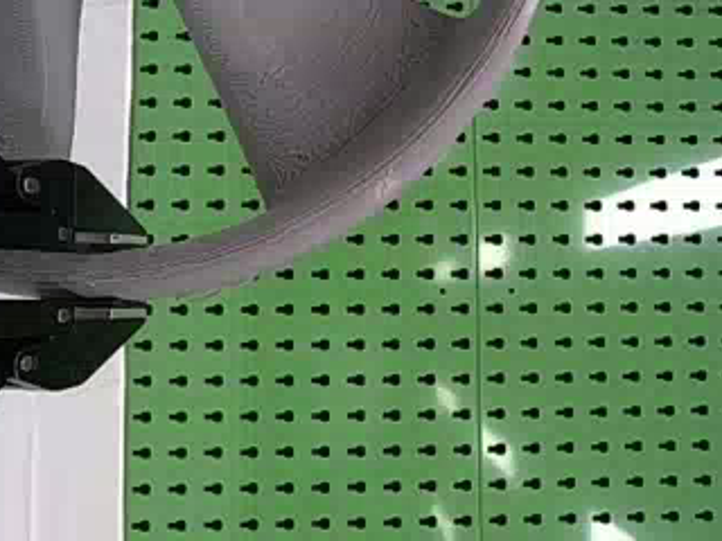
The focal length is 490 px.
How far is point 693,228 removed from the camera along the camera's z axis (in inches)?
28.79

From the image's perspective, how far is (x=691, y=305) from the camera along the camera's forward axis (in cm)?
72.6

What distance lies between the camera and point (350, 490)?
2.208 feet

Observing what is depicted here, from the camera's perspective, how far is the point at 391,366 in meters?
0.69

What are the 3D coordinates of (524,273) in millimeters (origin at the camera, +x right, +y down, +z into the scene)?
(237, 5, 718)

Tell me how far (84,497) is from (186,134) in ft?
1.71

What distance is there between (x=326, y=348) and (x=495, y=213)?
0.31 meters

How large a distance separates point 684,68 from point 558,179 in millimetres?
261

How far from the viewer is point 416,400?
68.8cm

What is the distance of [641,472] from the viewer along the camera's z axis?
0.70 metres

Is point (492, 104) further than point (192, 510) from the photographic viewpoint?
Yes

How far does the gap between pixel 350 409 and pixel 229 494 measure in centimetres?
20.5

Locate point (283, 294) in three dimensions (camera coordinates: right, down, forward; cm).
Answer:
(-11.0, 3.4, 68.6)

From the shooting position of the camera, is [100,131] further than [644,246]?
No

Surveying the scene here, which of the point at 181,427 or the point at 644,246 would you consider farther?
the point at 644,246

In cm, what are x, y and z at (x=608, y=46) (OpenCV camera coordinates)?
(36.8, -33.6, 74.0)

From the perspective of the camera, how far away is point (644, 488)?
0.70 metres

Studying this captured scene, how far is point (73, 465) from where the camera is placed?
2.074 ft

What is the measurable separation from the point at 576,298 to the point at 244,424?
0.51 meters

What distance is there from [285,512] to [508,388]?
35.7cm

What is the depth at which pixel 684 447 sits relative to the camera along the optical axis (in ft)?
2.32
